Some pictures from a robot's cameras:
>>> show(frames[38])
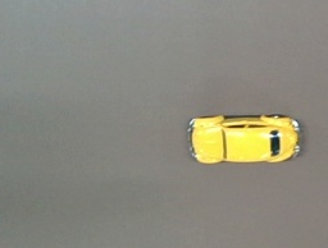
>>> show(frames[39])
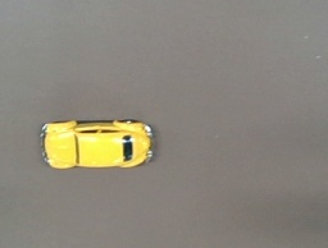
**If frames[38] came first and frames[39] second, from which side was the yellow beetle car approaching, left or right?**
Right

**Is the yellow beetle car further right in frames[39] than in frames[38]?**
No

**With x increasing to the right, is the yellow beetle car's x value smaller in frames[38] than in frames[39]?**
No

